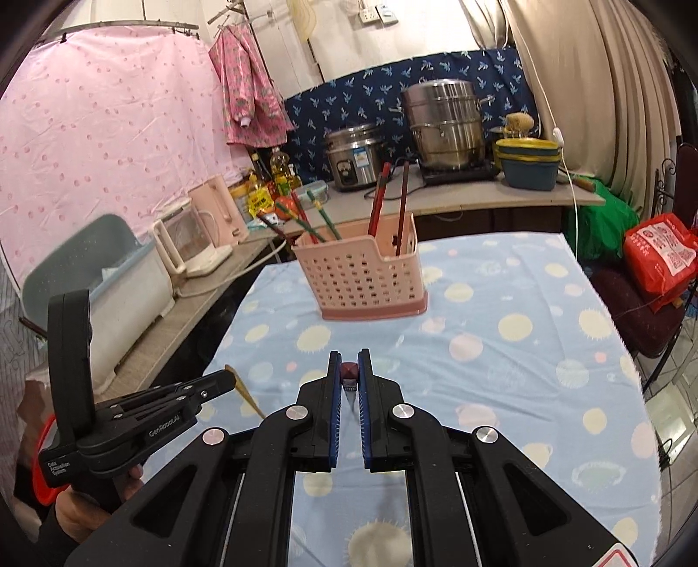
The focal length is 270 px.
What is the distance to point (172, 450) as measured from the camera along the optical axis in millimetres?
311

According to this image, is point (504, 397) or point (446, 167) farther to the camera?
point (446, 167)

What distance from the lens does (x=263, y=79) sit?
915 millimetres

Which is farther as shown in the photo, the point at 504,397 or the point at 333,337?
the point at 333,337

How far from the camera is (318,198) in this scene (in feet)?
3.216

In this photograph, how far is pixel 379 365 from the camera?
1.177ft

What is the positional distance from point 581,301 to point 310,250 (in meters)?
0.440

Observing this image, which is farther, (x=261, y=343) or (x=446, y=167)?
(x=446, y=167)

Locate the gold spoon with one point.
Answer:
(247, 395)

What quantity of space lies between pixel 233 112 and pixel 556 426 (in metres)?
1.422

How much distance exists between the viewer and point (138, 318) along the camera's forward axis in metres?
0.473

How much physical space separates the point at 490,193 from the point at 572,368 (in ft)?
1.988

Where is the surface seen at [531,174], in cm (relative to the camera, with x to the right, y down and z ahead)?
(53.0, -35.0, 61.0)

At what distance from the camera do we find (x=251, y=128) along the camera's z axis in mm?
1065

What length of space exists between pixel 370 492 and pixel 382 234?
353 millimetres

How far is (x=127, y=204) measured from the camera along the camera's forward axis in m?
0.623

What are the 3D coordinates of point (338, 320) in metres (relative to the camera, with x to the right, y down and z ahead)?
(-0.022, 0.047, 0.467)

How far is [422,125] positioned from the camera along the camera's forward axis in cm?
74.7
